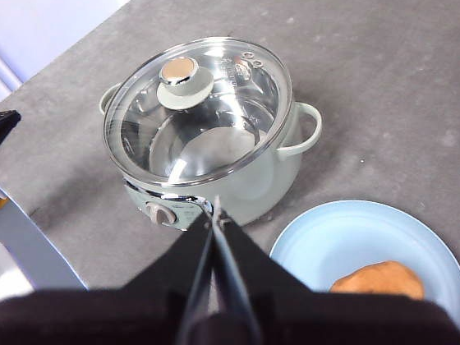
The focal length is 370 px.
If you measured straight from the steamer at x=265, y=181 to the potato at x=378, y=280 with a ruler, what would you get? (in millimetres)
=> 151 millimetres
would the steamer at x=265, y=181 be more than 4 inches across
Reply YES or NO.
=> YES
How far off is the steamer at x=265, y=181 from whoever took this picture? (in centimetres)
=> 43.4 centimetres
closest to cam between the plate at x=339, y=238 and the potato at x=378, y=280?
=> the potato
